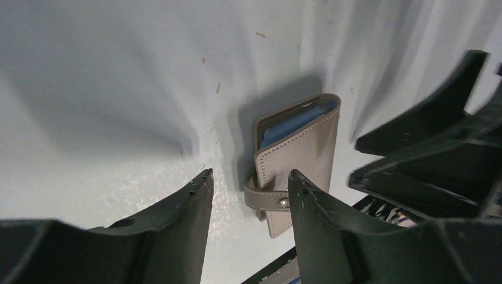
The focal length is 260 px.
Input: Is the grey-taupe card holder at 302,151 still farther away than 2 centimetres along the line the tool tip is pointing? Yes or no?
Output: Yes
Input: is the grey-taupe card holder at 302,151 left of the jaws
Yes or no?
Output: No
